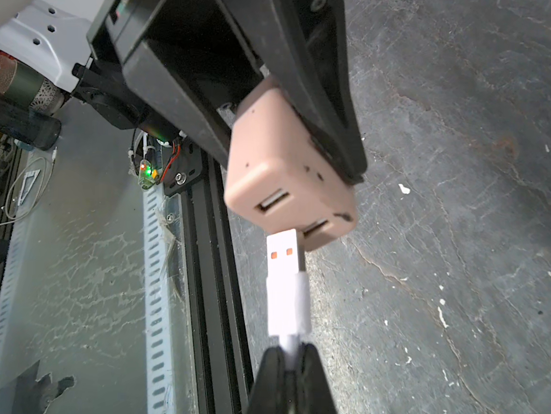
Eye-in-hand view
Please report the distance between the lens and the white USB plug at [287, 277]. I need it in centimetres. 9.4 cm.
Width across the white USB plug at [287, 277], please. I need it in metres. 0.012 m.
